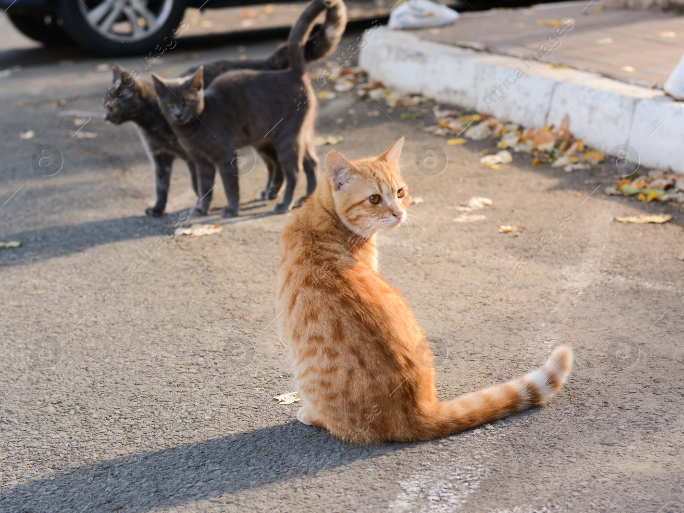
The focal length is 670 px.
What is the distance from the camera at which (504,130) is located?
21.1 ft

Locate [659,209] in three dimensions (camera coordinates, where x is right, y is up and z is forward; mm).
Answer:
(2316, 344, 4913)

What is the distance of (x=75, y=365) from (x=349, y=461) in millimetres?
1670

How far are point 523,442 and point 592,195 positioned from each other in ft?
9.85

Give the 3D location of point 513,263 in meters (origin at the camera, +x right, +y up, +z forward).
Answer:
(1.12, -0.05, 4.38)

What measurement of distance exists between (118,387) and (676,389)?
2.64 meters

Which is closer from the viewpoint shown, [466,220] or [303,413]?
[303,413]

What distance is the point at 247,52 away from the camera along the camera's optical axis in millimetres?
9589

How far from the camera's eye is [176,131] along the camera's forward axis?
4926 millimetres

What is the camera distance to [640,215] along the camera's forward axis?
16.0 ft

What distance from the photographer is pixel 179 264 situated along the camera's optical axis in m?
4.58

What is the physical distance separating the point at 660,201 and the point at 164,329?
3.68 meters

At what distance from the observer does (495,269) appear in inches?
170

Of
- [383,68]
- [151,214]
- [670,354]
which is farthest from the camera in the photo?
[383,68]

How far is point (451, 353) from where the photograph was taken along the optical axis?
3459 millimetres

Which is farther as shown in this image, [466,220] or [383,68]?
[383,68]

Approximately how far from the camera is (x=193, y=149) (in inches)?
196

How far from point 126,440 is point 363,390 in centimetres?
110

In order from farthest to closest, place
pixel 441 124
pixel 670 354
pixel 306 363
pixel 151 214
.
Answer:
1. pixel 441 124
2. pixel 151 214
3. pixel 670 354
4. pixel 306 363

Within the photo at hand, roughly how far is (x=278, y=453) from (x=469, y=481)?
79cm

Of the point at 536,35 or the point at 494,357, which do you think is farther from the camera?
the point at 536,35

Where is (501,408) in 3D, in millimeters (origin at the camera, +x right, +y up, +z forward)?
(671, -641, 2833)

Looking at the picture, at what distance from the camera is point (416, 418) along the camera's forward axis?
2718 millimetres
